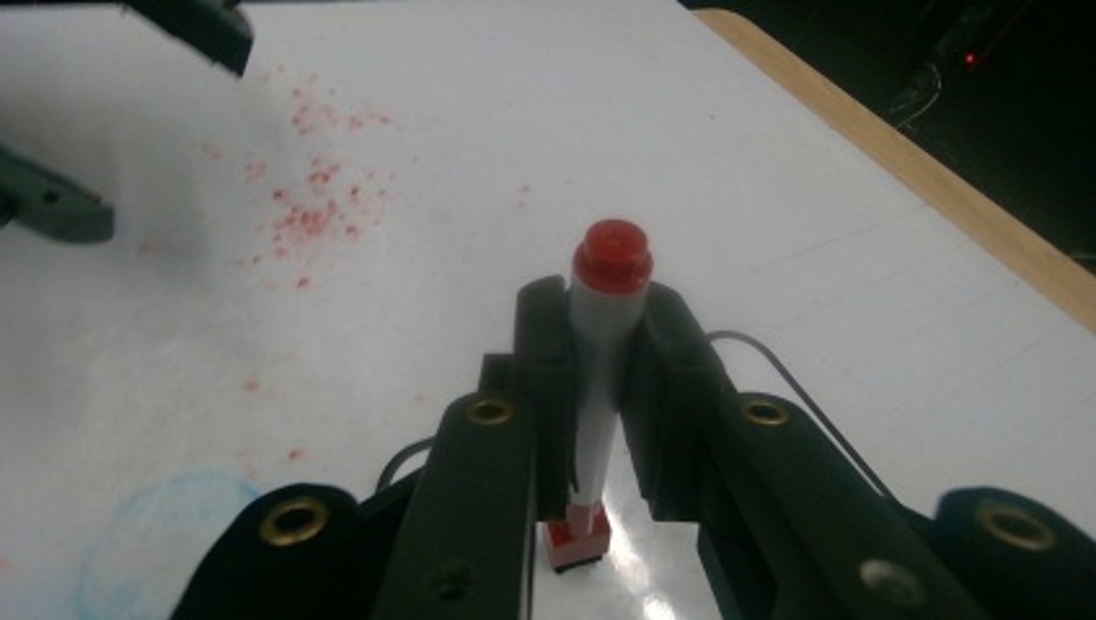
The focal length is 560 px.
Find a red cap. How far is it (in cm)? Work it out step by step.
Pixel: (613, 259)
Edges: (575, 257), (650, 257)
Size in pixels = 650 - 575 = 75 px
Physical size ≈ 1.1 cm
Depth = focal length · physical size / size in pixels = 560 · 1.1 / 75 = 8.2 cm
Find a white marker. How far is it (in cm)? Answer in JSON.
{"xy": [595, 388], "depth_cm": 9.8}
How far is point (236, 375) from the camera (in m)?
0.180
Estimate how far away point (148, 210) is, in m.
0.214
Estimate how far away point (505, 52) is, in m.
0.340
